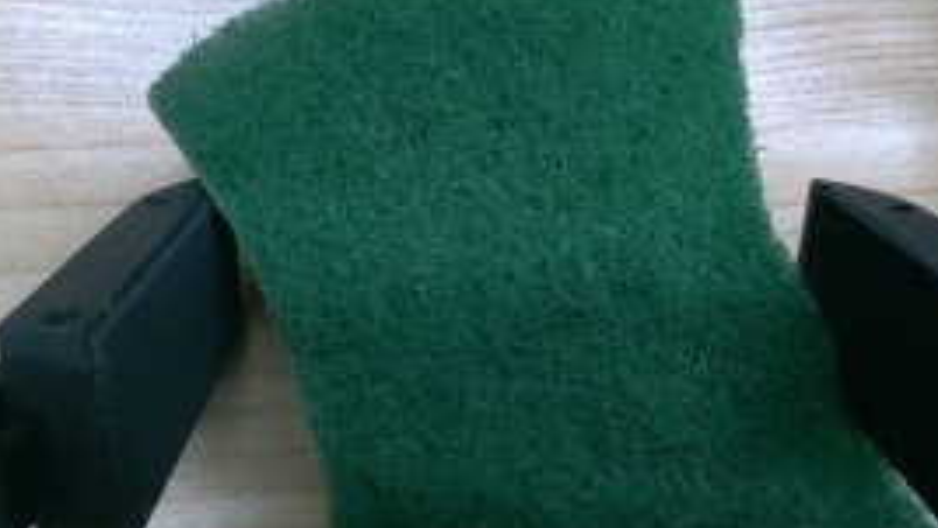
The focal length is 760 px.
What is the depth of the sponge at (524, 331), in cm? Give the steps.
Actual size ~ 5.4 cm
Opposite edges: (310, 413), (772, 238)
Size in the image = sqrt((772 - 310)**2 + (413 - 238)**2) = 494 px
Distance = focal length * actual size / size in the image = 760 * 5.4 / 494 = 8.3 cm
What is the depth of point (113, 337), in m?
0.065
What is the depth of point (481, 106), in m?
0.083
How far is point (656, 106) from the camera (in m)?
0.083
